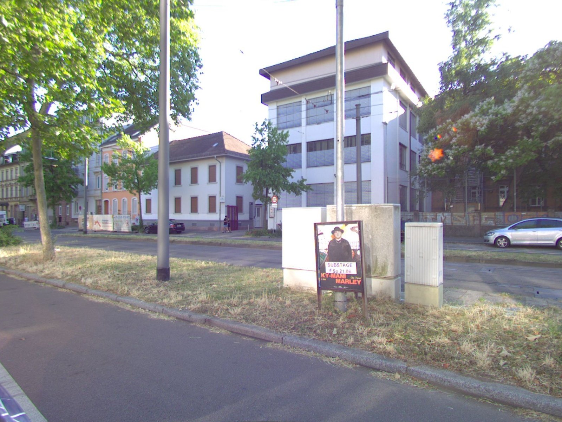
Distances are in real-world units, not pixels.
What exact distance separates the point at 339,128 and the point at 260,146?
72.5 feet

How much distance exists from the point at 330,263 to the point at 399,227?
1.37 metres

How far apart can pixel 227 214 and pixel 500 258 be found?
2823cm

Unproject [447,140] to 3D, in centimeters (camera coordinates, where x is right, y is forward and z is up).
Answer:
(1081, 2324, 448)

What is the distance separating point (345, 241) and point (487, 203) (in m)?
42.2

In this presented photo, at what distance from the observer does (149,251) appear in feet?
55.1

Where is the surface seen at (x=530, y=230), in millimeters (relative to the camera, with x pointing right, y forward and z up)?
(12659, 18336, -962)

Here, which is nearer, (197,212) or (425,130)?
(425,130)

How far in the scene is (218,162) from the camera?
37.0m

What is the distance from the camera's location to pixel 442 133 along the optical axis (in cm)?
2398

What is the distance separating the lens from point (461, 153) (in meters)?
22.3

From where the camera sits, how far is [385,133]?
28167mm

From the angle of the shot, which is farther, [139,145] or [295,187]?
[139,145]

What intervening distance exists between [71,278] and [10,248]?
33.1 feet

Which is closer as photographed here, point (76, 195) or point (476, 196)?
point (476, 196)

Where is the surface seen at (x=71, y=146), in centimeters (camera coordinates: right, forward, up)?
(-638, 1044, 190)

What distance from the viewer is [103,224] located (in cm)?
3890

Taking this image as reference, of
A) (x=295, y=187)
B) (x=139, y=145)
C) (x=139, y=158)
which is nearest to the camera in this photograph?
(x=295, y=187)

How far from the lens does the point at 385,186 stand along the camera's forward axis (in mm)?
27938

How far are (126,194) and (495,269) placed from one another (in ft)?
148

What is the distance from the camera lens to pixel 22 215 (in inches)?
2609

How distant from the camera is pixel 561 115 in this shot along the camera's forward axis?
58.8 ft

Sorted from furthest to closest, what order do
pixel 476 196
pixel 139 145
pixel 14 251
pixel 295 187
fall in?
1. pixel 139 145
2. pixel 476 196
3. pixel 295 187
4. pixel 14 251
